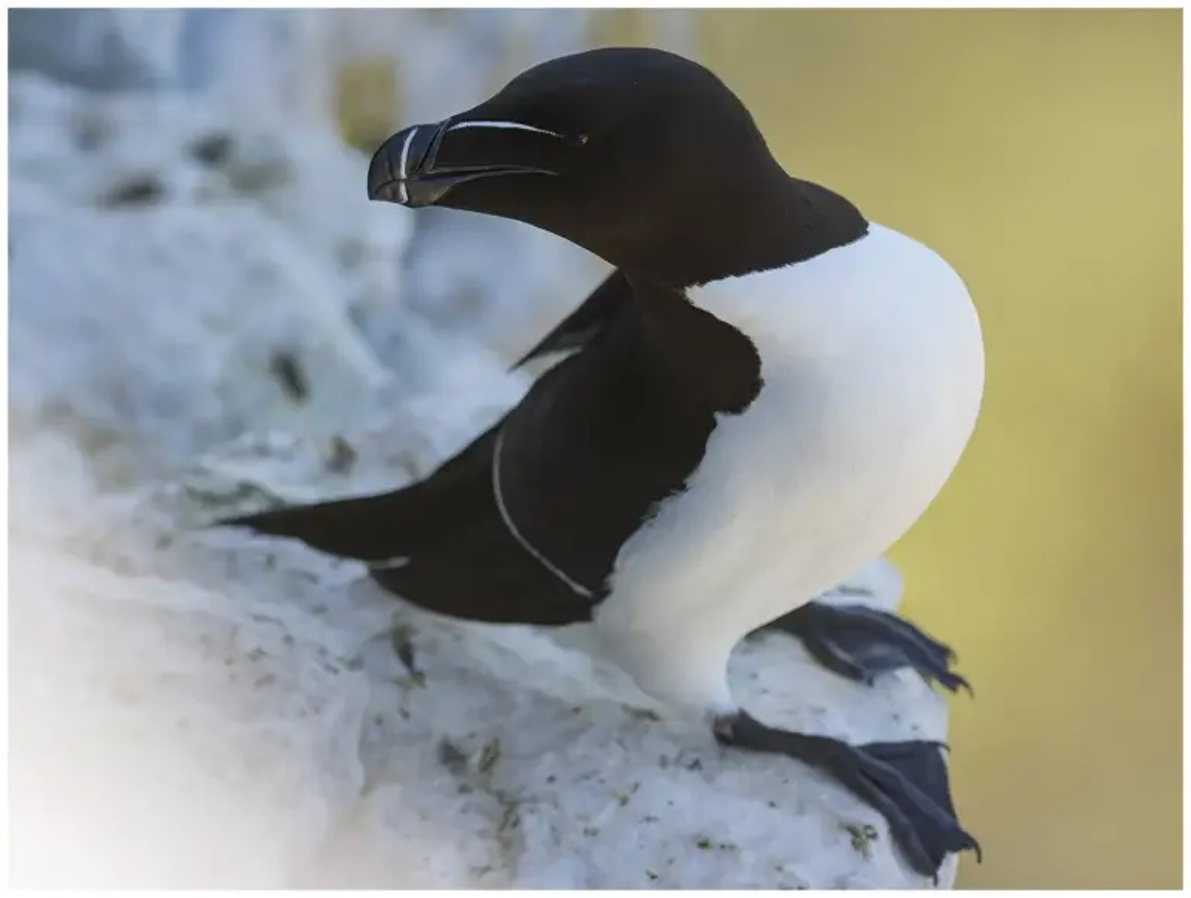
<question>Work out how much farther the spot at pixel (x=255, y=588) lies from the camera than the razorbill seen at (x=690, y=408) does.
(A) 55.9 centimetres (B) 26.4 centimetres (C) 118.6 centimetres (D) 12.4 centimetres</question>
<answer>D</answer>
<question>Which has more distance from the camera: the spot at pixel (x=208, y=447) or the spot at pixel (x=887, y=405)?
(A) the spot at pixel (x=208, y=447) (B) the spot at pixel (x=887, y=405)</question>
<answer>A</answer>
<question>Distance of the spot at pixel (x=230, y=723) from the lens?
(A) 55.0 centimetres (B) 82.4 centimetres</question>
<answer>A</answer>
